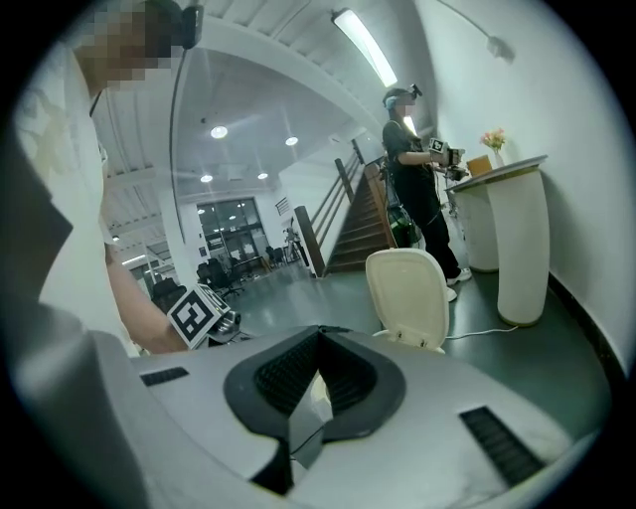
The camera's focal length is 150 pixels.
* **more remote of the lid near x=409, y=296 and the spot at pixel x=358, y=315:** The spot at pixel x=358, y=315
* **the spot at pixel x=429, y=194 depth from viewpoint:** 0.869 meters
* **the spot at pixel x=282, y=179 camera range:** 2.592 meters
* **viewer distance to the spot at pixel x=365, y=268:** 2.239 meters
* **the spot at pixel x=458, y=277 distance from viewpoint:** 0.978 meters
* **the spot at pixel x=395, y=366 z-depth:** 0.062 meters
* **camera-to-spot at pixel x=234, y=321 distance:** 0.219 meters
